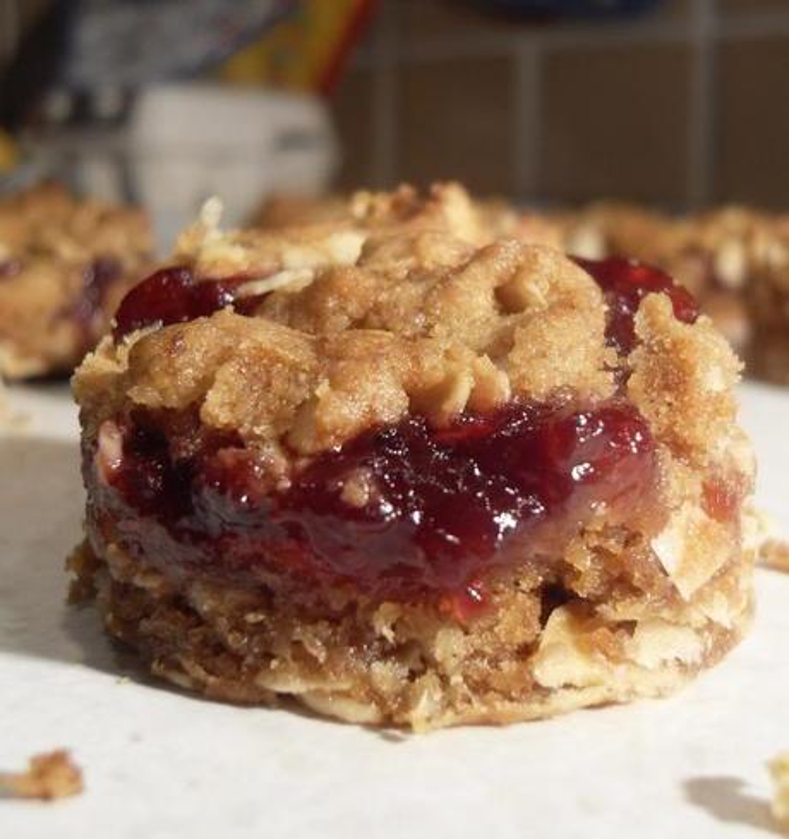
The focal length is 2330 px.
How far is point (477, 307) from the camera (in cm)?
48.5
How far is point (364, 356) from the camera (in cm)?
45.6
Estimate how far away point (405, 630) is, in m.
0.45
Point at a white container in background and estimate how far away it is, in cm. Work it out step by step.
Pixel: (225, 150)
Endpoints: (127, 162), (335, 138)
Span in the image = √((335 − 127)² + (162 − 138)²) = 209 px
Actual span ≈ 11.0 cm
Distance from the camera = focal length × actual span / span in the image = 2330 × 11.0 / 209 = 122.6 cm
